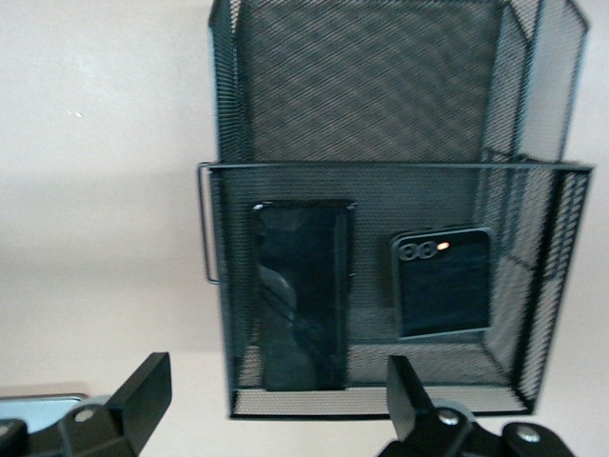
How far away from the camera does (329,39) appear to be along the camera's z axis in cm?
34.4

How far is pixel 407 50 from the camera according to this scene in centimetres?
34.8

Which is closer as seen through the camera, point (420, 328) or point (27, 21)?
point (420, 328)

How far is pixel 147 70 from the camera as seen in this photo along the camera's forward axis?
35.1 centimetres

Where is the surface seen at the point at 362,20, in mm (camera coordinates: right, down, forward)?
(51, -195, 339)

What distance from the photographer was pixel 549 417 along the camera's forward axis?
0.481 metres

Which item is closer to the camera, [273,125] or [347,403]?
[347,403]

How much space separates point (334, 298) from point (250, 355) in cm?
10.3

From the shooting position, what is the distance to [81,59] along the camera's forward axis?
1.140 feet

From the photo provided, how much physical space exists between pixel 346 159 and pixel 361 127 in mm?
35

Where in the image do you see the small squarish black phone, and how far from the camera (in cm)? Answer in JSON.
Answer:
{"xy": [444, 283], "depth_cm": 26.7}

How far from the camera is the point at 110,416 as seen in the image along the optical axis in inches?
4.31

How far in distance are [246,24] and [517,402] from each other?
0.404 metres

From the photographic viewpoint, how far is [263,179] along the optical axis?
0.854 feet

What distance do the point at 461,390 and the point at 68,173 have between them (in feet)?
1.415

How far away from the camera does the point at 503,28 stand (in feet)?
1.124

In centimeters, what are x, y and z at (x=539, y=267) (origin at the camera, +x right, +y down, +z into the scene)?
(17.8, 2.9, 28.1)

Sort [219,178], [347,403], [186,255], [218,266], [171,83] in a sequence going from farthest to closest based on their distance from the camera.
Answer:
[186,255], [171,83], [347,403], [218,266], [219,178]

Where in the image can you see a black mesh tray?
(561, 238)

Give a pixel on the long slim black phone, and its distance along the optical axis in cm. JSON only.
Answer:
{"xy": [302, 295], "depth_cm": 27.5}
